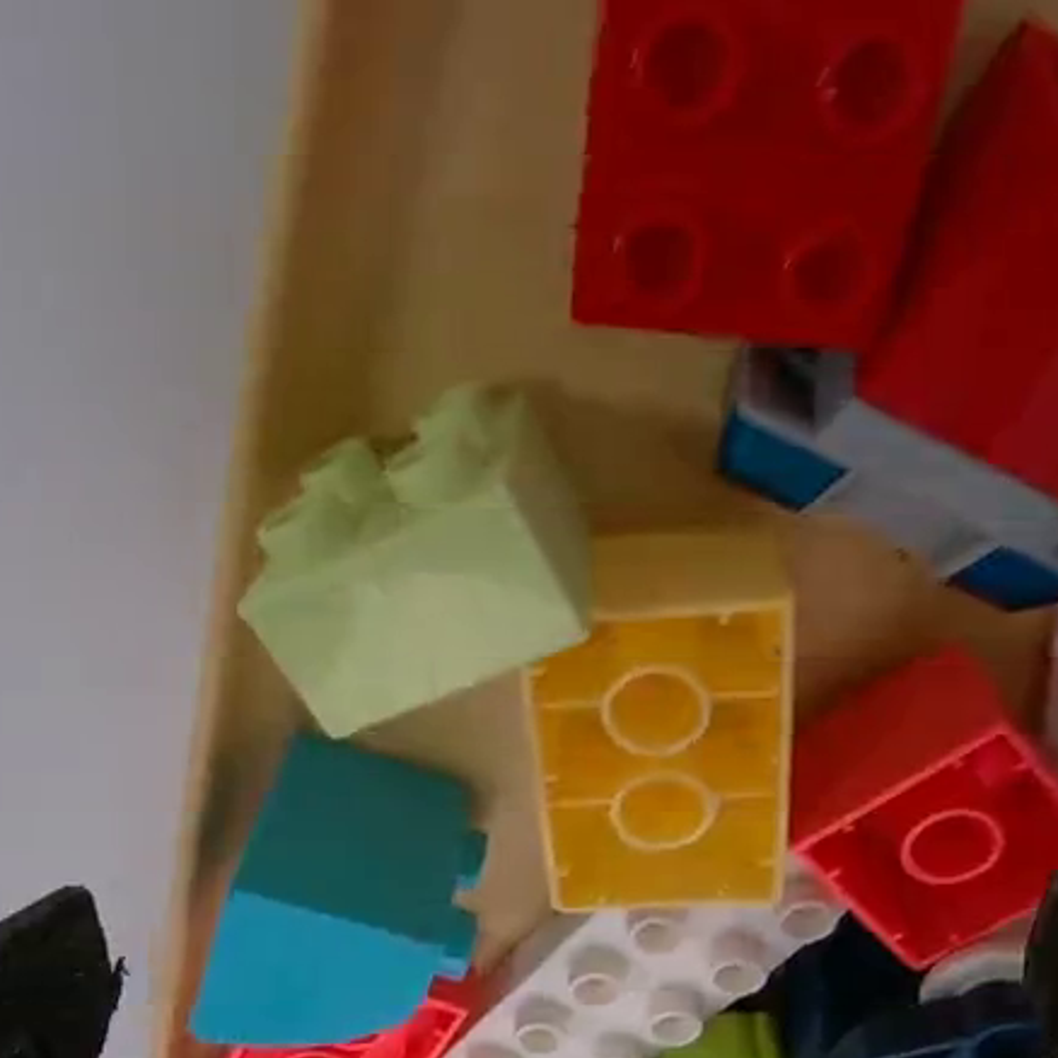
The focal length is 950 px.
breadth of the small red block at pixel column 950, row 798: 32 mm
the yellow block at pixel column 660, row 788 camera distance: 123 mm
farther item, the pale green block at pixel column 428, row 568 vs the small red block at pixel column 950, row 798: The small red block
